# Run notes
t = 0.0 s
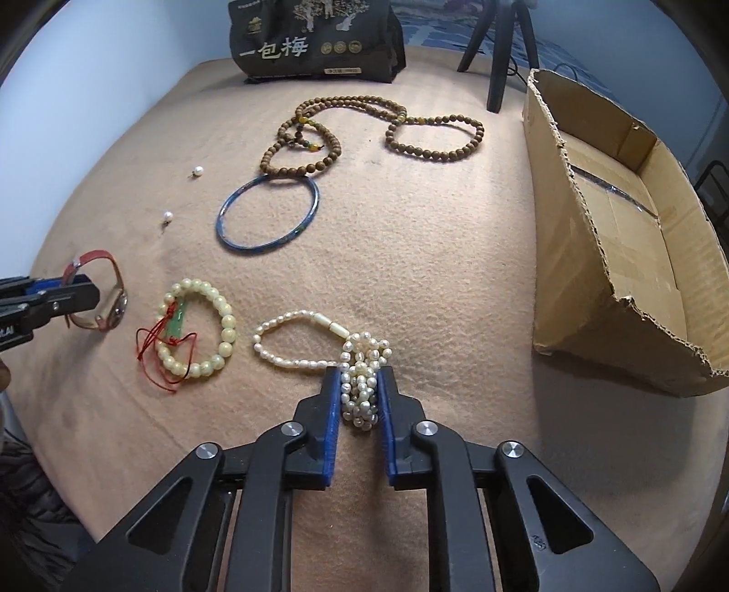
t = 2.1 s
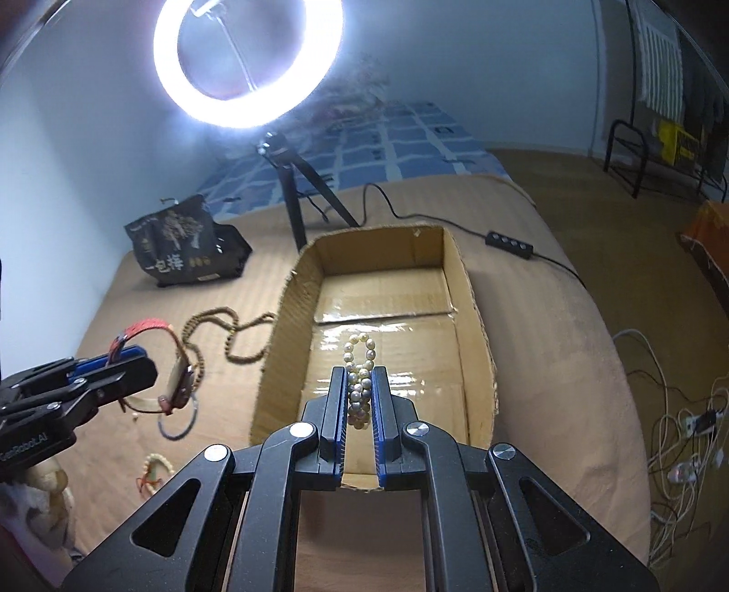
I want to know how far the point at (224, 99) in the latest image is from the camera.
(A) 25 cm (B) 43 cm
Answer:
A
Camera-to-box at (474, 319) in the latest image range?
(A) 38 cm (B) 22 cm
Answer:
B
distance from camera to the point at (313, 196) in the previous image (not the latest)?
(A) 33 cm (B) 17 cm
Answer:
B
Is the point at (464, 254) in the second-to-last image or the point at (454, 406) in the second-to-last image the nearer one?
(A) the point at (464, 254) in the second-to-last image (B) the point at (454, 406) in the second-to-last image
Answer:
B
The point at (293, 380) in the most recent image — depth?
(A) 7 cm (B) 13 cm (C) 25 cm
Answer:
C
